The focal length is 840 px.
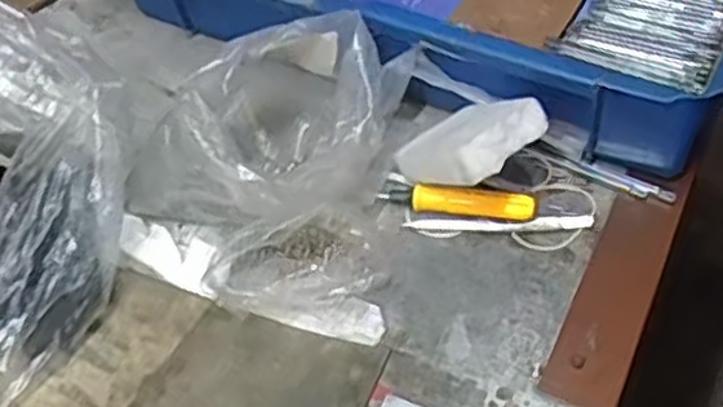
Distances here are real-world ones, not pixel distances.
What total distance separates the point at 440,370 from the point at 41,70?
9.71 inches

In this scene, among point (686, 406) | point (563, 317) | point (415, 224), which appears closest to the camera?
point (563, 317)

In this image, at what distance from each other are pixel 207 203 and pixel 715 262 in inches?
34.67

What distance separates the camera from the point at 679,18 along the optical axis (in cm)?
55.1

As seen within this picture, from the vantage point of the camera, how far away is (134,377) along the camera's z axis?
1.447 feet

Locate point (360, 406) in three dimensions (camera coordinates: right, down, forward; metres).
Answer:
(0.001, 0.096, 0.416)

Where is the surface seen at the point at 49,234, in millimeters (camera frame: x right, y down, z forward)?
(-148, 14, 443)

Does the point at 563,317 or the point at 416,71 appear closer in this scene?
the point at 563,317

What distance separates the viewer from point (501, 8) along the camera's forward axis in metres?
0.58

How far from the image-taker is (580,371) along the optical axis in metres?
0.41

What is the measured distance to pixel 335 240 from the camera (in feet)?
1.56

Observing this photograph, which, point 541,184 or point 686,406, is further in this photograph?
point 686,406

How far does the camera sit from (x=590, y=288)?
1.456 feet

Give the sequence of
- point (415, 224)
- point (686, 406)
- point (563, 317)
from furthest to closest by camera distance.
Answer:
point (686, 406) → point (415, 224) → point (563, 317)

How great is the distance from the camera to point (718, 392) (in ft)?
3.42

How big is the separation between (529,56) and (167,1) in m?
0.26

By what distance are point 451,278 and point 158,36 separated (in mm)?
285

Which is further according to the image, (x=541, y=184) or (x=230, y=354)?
(x=541, y=184)

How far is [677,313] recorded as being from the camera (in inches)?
43.57

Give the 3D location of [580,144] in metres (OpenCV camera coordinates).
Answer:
(0.129, -0.035, 0.483)

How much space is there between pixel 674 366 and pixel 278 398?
79.7cm

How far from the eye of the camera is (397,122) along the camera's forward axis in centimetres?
50.6

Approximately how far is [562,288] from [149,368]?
0.21 metres
